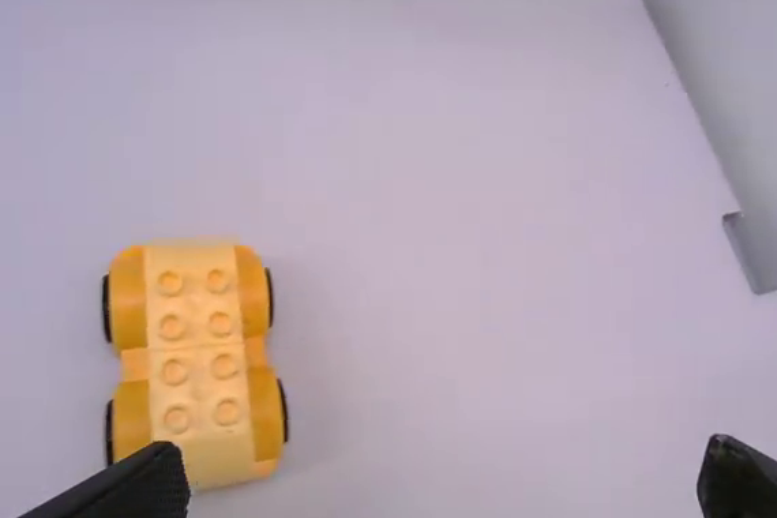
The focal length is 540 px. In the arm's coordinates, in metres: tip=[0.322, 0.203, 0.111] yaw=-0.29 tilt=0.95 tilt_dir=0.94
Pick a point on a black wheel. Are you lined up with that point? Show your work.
Black wheel: at (107, 322)
Going straight down, the gripper lands at: (289, 492)
Error right in the picture ≈ -0.076 m
Error up in the picture ≈ 0.057 m
Picture right, in the arm's axes = (cos(yaw), sin(yaw)) = (cos(-0.29), sin(-0.29)) = (0.958, -0.286)
Picture up, in the arm's axes = (-sin(yaw), cos(yaw)) = (0.286, 0.958)
Move = error right × picture right + error up × picture up = -0.076 × (0.958, -0.286) + 0.057 × (0.286, 0.958) = (-0.057, 0.076) m
Target = tip + move = (0.322, 0.203) + (-0.057, 0.076) = (0.265, 0.279) m
Length of the move = √((-0.057)² + 0.076²) = 0.095 m
Lined up (within 0.02 m)? 0.095 ≥ 0.02, so no
